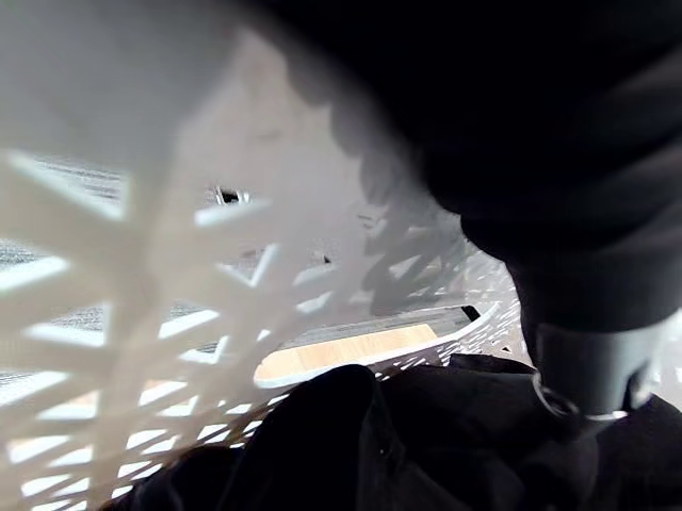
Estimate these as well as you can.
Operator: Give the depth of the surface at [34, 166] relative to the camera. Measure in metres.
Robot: 0.032 metres
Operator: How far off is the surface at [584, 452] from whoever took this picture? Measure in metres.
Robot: 0.088 metres
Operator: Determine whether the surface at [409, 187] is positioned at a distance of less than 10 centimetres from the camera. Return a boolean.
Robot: True
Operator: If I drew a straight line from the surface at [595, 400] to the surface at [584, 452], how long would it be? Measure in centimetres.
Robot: 2.0 centimetres
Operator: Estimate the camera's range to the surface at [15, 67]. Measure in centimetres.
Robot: 2.7 centimetres
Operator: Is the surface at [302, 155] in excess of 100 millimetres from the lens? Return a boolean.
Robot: False
